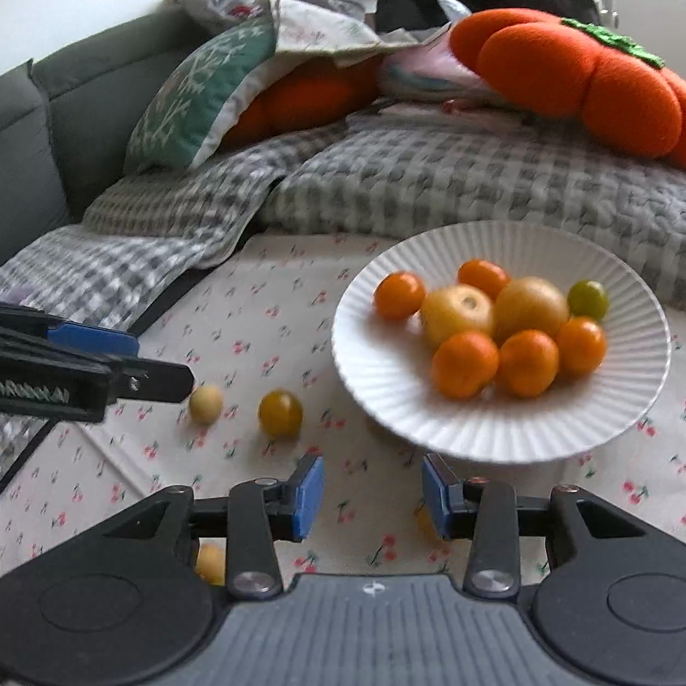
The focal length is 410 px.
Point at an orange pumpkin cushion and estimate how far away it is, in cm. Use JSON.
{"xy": [593, 82], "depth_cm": 27.3}
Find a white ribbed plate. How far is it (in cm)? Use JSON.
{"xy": [376, 370], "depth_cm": 23.3}
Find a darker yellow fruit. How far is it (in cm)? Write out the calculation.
Location: (280, 414)
Endpoints: (280, 389), (280, 440)
Size in the image = 440 - 389 = 51 px
True size: about 3.1 cm
Distance from the camera = focal length * true size / size in the image = 410 * 3.1 / 51 = 24.9 cm
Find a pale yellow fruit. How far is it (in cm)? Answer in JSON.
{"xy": [205, 404], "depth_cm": 26.1}
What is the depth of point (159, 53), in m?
0.627
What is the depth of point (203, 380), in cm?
30.1
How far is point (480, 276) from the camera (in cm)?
25.9
